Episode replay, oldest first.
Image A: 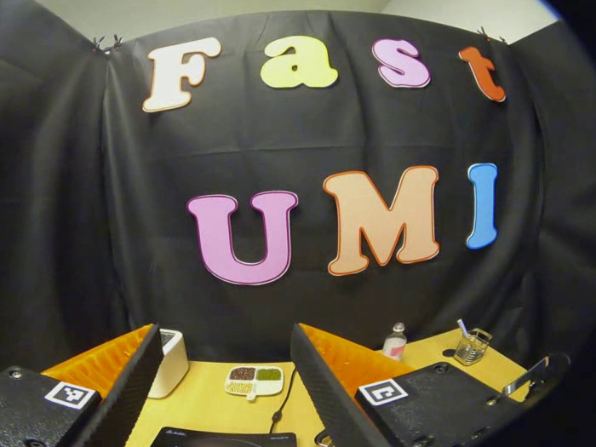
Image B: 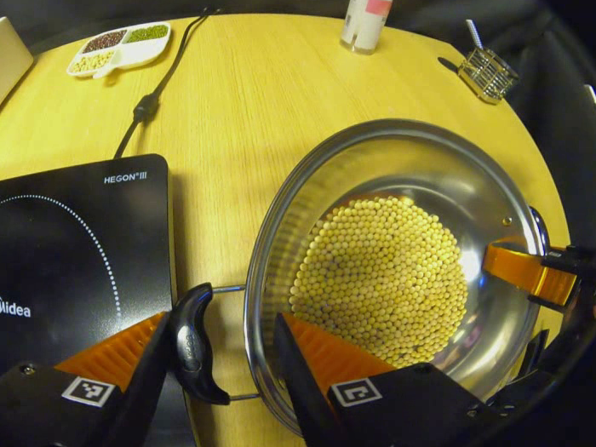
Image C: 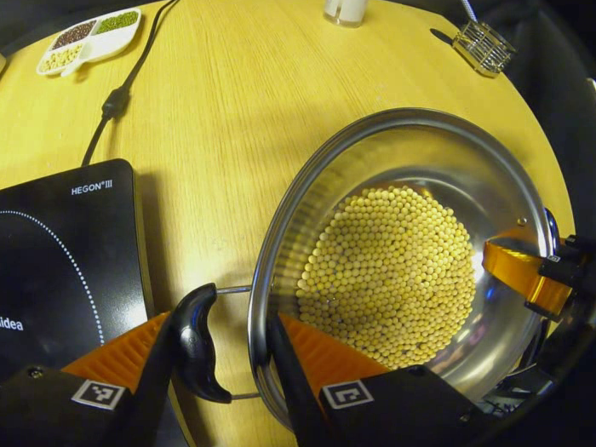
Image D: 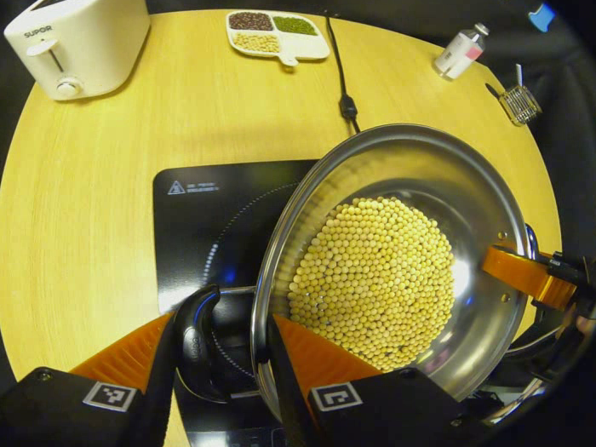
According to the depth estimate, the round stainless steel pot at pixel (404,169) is 0.217 m from the camera.
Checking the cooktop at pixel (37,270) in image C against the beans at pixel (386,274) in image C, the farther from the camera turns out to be the beans.
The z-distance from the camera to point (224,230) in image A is 0.730 m.
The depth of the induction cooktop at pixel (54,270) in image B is 0.125 m.
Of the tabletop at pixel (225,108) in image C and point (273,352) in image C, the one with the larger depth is the tabletop at pixel (225,108) in image C.
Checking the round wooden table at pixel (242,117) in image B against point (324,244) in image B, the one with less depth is point (324,244) in image B.
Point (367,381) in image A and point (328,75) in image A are 0.872 m apart.
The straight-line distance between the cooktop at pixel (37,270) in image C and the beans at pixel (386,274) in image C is 0.267 m.
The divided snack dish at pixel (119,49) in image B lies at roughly 0.255 m from the camera.
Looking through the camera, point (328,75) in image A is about 0.734 m away.
